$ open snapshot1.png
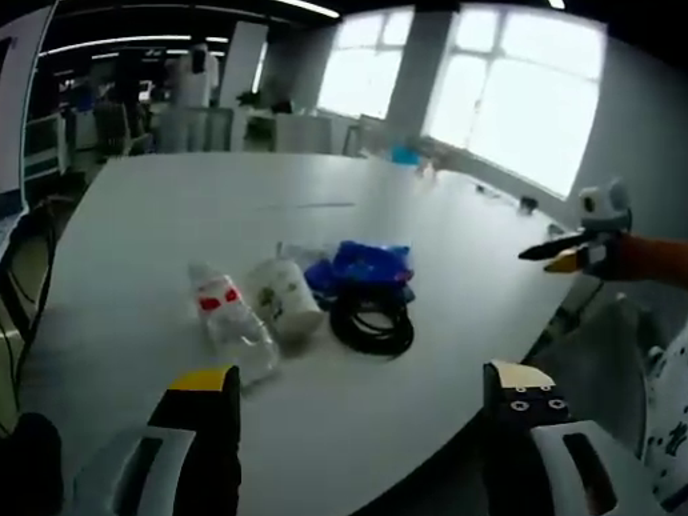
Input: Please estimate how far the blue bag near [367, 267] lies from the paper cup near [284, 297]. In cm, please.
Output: 18.0
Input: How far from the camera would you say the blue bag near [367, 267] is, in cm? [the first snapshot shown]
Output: 44.6
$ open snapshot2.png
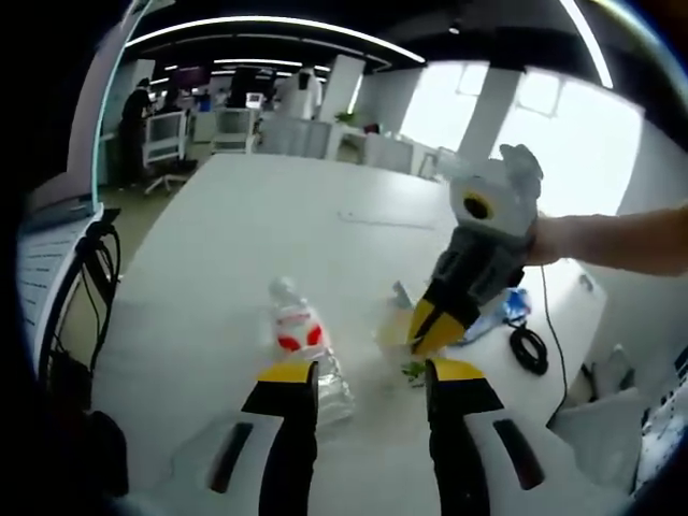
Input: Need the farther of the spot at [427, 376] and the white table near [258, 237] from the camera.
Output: white table near [258, 237]
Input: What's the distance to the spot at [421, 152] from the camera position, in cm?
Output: 336.6
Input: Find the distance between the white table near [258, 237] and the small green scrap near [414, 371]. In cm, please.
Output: 34.5
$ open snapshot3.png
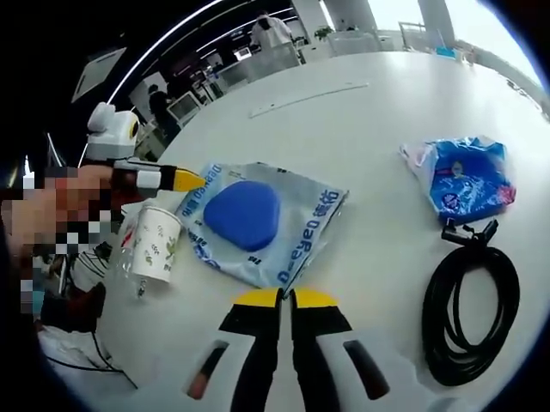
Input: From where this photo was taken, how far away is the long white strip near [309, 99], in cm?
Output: 34.3
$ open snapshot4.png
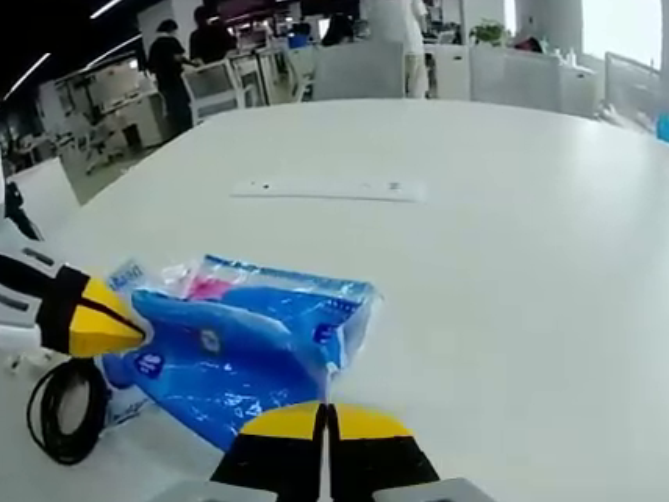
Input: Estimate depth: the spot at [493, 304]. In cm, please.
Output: 27.6
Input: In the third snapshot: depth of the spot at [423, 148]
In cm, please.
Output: 13.7
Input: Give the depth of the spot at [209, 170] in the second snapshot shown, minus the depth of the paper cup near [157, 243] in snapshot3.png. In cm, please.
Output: 42.4
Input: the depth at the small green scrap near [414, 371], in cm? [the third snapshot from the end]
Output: 20.6
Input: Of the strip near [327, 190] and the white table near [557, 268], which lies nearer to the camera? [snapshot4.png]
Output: white table
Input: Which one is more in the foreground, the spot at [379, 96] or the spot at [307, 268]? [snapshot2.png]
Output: spot at [307, 268]
